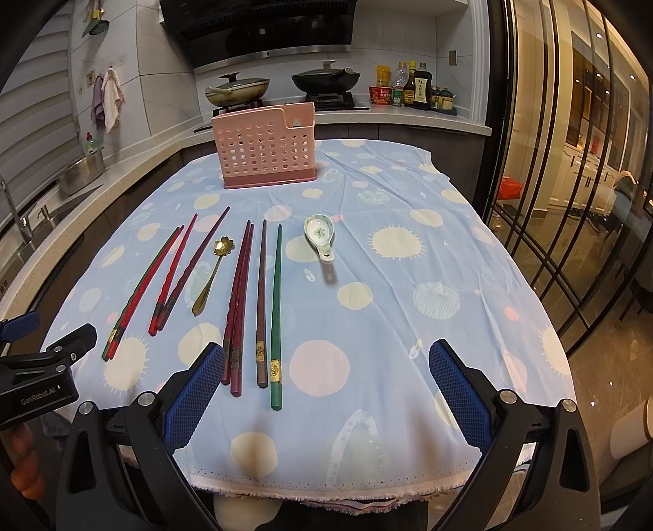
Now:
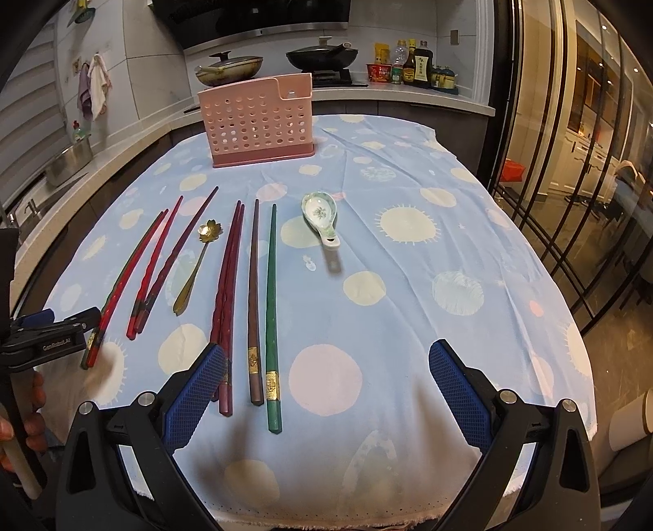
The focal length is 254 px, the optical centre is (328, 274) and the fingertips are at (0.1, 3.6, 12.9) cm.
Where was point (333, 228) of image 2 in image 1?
[330, 246]
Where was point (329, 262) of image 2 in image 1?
[326, 274]
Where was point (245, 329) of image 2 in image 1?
[254, 326]
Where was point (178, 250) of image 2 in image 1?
[195, 262]
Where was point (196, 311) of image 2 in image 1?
[212, 312]
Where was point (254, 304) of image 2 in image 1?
[262, 307]
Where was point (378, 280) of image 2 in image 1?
[367, 289]
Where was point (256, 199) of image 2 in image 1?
[264, 220]
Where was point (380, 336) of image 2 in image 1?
[366, 334]
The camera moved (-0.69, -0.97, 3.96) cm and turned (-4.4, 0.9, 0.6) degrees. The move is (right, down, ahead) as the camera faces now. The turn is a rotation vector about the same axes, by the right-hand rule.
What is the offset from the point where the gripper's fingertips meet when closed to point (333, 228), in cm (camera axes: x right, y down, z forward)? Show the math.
In image 1: (330, 246)
Lens distortion: small
With the camera's turn undone = (330, 246) rotated by (4.4, -0.9, -0.6) degrees = (326, 226)
Shift in x = 326 − 333 = -7 px, too small to triangulate
Estimated depth ≈ 25.4 cm
Right of the camera = (x − centre x) × depth ÷ focal length = (333 − 328) × 25.4 ÷ 254 = 0.5 cm
Down from the camera = (y − centre y) × depth ÷ focal length = (228 − 274) × 25.4 ÷ 254 = -4.6 cm
From the fingertips = (right, down, depth) − fingertips = (0.5, -4.6, 25.4) − (0.1, 3.6, 12.9) = (0.4, -8.2, 12.5) cm
Would closing now pinch that exact spot? no
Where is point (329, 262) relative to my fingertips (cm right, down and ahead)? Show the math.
In image 1: (326, 274)
Lens distortion: small
With the camera's turn undone = (326, 274) rotated by (4.4, -0.9, -0.6) degrees = (322, 254)
Shift in y = 254 − 262 = -8 px, too small to triangulate
Estimated depth ≈ 22.2 cm
Right of the camera = (x − centre x) × depth ÷ focal length = (329 − 328) × 22.2 ÷ 254 = 0.1 cm
Down from the camera = (y − centre y) × depth ÷ focal length = (262 − 274) × 22.2 ÷ 254 = -1.0 cm
From the fingertips = (right, down, depth) − fingertips = (0.1, -1.0, 22.2) − (0.1, 3.6, 12.9) = (0.0, -4.6, 9.3) cm
Would closing now pinch that exact spot? no
